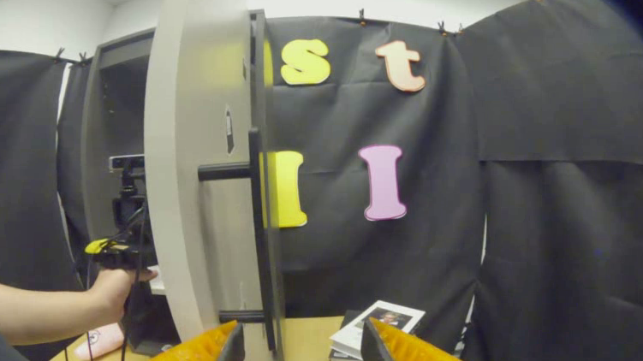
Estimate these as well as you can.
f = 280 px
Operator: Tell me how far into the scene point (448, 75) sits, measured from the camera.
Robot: around 930 mm
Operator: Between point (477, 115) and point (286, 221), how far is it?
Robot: around 848 mm
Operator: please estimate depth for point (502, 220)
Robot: around 820 mm
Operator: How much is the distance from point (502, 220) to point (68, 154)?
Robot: around 1618 mm
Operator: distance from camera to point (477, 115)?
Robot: around 916 mm
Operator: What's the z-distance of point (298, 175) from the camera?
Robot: around 910 mm
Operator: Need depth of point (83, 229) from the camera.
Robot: around 731 mm
